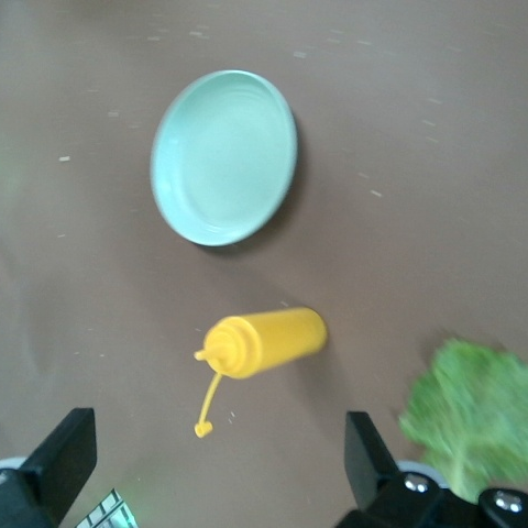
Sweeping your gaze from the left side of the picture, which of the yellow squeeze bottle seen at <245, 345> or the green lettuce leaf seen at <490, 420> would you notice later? the green lettuce leaf
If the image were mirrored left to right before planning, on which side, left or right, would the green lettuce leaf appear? left
